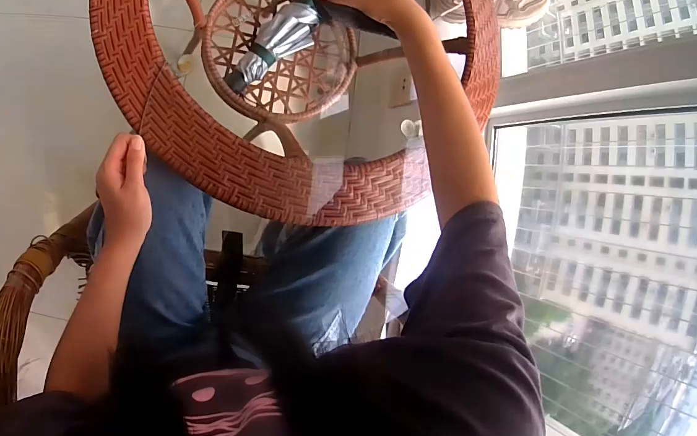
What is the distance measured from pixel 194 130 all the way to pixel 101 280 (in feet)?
0.589

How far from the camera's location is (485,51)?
49.0 centimetres

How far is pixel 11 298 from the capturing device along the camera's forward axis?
10.59 inches

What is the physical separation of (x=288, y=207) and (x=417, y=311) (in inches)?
7.19

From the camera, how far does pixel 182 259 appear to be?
415mm

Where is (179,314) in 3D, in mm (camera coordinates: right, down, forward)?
(-204, 126, 431)

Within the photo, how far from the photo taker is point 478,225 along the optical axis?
0.983 ft

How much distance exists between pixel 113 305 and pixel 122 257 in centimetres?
4.9

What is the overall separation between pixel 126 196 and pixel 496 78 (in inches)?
19.89

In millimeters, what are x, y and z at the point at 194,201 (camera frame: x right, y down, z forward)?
(-177, -17, 414)

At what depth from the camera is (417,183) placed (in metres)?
0.468

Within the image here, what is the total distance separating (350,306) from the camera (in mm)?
495

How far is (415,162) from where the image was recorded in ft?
1.518

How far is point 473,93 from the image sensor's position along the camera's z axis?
487 mm

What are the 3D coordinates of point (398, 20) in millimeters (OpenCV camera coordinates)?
(60, -197, 353)

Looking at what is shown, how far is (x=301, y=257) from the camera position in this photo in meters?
0.512
